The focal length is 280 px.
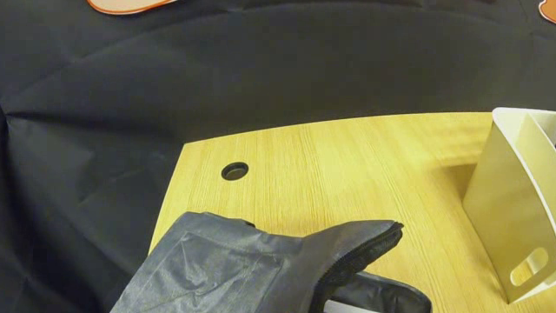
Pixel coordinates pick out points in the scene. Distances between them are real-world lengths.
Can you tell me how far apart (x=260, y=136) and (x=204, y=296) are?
43.7cm

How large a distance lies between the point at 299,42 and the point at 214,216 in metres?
0.405

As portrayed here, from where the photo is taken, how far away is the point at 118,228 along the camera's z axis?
68.5cm

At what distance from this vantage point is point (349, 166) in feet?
1.756

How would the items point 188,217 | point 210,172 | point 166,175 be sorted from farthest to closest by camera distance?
point 166,175, point 210,172, point 188,217

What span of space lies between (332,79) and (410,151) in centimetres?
24.3

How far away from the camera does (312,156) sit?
57.6 cm

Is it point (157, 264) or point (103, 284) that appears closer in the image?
point (157, 264)

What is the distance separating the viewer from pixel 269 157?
0.592 meters

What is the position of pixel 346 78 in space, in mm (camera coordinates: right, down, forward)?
(145, -200, 583)

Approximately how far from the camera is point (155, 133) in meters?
0.651

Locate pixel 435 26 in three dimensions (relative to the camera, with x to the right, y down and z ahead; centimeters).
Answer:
(32.1, -34.0, 46.9)

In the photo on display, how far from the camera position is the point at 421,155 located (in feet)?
1.759

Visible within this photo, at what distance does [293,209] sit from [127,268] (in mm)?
598

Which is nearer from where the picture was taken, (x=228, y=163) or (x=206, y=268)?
(x=206, y=268)

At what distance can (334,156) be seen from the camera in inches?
22.31

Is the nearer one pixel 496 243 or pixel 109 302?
pixel 496 243

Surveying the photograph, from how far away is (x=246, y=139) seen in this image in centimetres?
66.5

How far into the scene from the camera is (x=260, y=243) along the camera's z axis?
1.238ft

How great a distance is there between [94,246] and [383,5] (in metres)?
0.987

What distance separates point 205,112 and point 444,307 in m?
0.630

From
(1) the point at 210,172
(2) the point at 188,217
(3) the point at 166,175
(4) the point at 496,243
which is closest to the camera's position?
(4) the point at 496,243

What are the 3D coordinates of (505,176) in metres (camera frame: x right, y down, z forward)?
(0.311, 0.012, 0.291)
